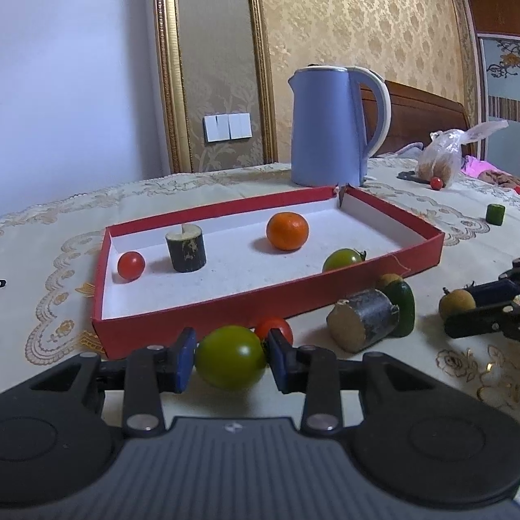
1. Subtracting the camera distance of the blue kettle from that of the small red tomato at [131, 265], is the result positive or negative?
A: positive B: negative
B
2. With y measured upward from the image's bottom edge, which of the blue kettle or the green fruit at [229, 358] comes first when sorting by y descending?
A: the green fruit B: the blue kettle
B
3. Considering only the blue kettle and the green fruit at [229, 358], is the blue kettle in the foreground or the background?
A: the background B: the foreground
A
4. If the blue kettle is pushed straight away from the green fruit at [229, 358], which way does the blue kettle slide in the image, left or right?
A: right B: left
A
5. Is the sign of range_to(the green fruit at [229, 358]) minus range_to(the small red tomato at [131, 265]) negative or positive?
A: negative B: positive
A
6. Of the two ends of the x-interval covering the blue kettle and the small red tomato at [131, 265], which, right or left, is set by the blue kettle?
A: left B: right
B
